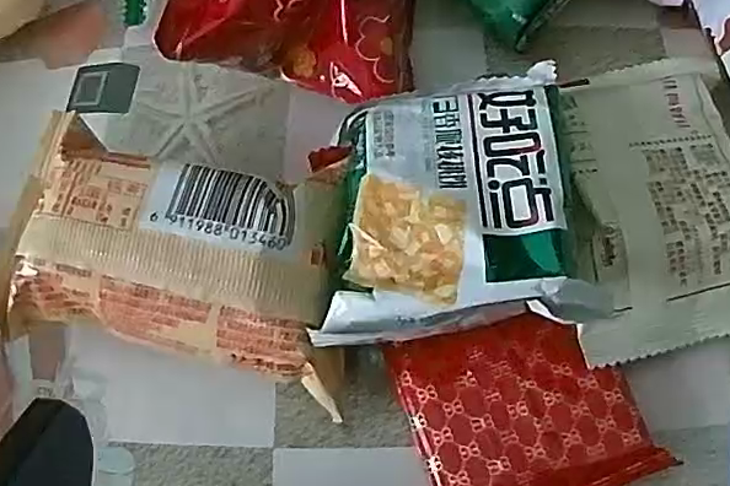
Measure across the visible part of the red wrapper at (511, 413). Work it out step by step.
Actual size ≈ 4.9 cm
Opposite edges: (424, 455), (606, 368)
Size in pixels = √((606 - 424)² + (455 - 368)²) = 202 px
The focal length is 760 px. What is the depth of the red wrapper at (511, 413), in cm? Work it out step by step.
Distance = focal length · actual size / size in pixels = 760 · 4.9 / 202 = 18.4 cm
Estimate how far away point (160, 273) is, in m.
0.167
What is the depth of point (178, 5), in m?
0.192
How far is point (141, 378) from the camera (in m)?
0.193
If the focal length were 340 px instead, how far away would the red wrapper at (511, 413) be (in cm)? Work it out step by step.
Distance = focal length · actual size / size in pixels = 340 · 4.9 / 202 = 8.2 cm
